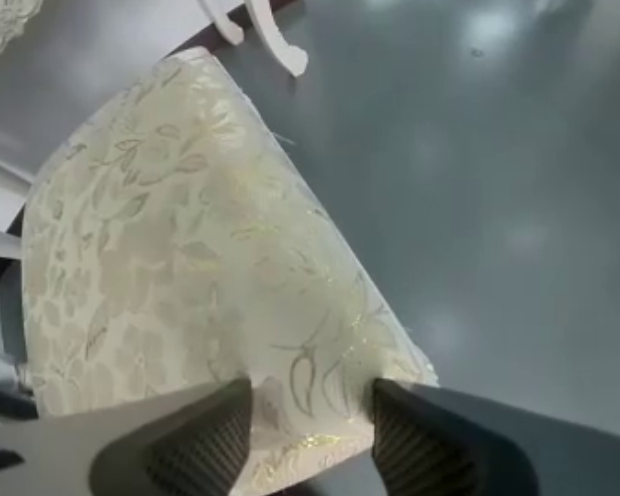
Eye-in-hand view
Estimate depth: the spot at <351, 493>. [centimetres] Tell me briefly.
Maybe 42.0 centimeters.

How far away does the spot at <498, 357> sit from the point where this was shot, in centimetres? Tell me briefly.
About 44.7 centimeters.

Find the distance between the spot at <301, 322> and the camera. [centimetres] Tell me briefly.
11.9 centimeters.

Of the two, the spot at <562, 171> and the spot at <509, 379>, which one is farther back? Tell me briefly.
the spot at <562, 171>

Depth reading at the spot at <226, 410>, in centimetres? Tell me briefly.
Roughly 8.5 centimeters.

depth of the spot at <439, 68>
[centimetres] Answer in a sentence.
Its depth is about 65.9 centimeters.

